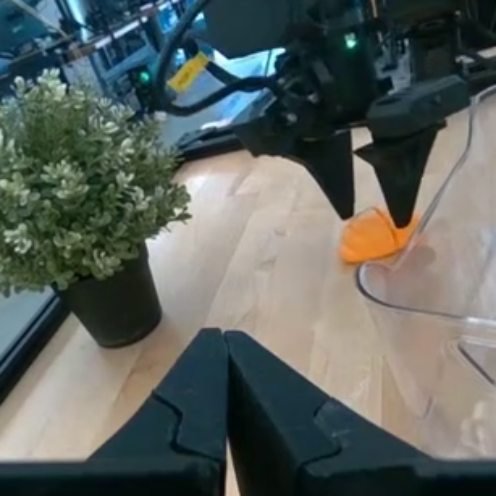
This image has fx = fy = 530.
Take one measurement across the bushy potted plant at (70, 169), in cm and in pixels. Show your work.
Physical size: about 14.5 cm
Edge pixels: (27, 290), (98, 93)
Size in pixels = sqrt((98 - 27)^2 + (290 - 93)^2) = 209 px
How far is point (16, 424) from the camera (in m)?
0.413
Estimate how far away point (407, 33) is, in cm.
64.8
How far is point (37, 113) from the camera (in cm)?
35.5
